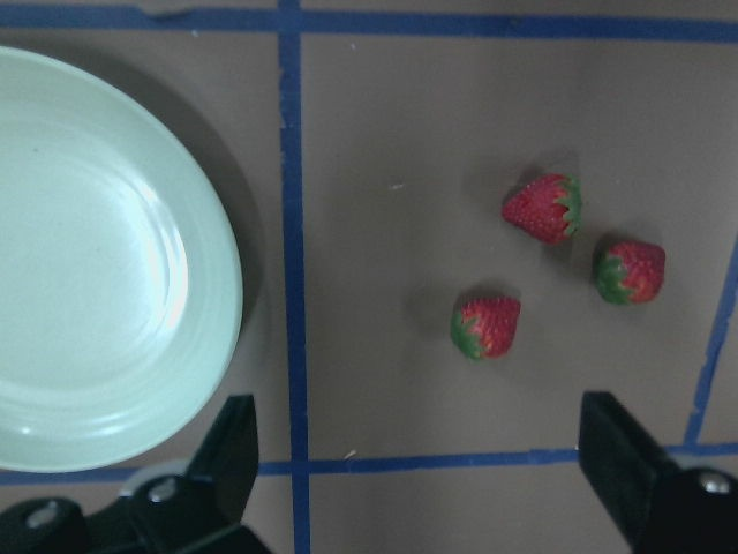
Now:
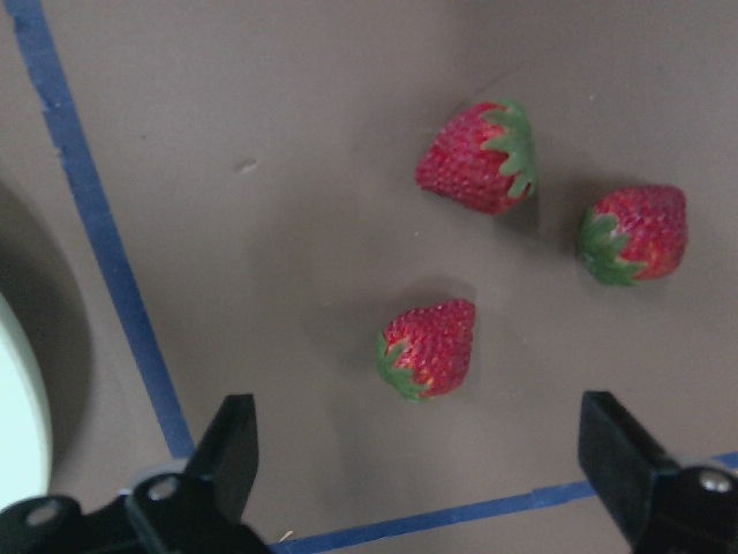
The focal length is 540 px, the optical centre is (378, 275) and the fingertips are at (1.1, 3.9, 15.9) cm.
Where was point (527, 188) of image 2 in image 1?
[574, 231]
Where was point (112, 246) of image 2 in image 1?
[296, 221]
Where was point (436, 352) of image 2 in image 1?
[497, 326]
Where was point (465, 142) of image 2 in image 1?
[543, 196]
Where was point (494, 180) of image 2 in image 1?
[557, 222]
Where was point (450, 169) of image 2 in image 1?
[530, 210]
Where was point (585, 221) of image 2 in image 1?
[601, 257]
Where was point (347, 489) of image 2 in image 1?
[401, 425]
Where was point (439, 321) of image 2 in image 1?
[500, 307]
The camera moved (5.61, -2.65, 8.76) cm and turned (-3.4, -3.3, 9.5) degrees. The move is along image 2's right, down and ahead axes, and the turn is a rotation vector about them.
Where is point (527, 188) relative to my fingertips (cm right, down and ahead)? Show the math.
In image 1: (574, 231)
Lens distortion: small
With the camera's turn undone = (574, 231) rotated by (3.4, 3.3, -9.5) degrees = (599, 162)
Parallax in x = 599 - 527 = 72 px
Pixels from centre = 599 - 378 = 221 px
Depth = (focal length × move right - pixels from centre × move ahead) / parallax = (540 × 5.61 - 221 × 8.76) / 72 = (3029.4 - 1935.96) / 72 = 1093.44 / 72 = 15.2 cm
Right of the camera = (x - centre x) × depth / focal length = (527 - 378) × 15.2 / 540 = 4.2 cm
Down from the camera = (y - centre y) × depth / focal length = (188 - 275) × 15.2 / 540 = -2.4 cm
From the fingertips = (right, down, depth) - fingertips = (4.2, -2.4, 15.2) - (1.1, 3.9, 15.9) = (3.1, -6.3, -0.7) cm
Is that point where the fingertips would close? no
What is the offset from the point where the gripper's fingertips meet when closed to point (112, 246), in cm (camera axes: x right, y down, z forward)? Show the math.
In image 1: (296, 221)
Lens distortion: small
With the camera's turn undone = (296, 221) rotated by (3.4, 3.3, -9.5) degrees = (317, 201)
Parallax in x = 317 - 112 = 205 px
Pixels from centre = 317 - 378 = -61 px
Depth = (focal length × move right - pixels from centre × move ahead) / parallax = (540 × 5.61 - (-61) × 8.76) / 205 = (3029.4 - (-534.36)) / 205 = 3563.76 / 205 = 17.4 cm
Right of the camera = (x - centre x) × depth / focal length = (112 - 378) × 17.4 / 540 = -8.6 cm
Down from the camera = (y - centre y) × depth / focal length = (246 - 275) × 17.4 / 540 = -0.9 cm
From the fingertips = (right, down, depth) - fingertips = (-8.6, -0.9, 17.4) - (1.1, 3.9, 15.9) = (-9.7, -4.8, 1.5) cm
Is that point where the fingertips would close? no
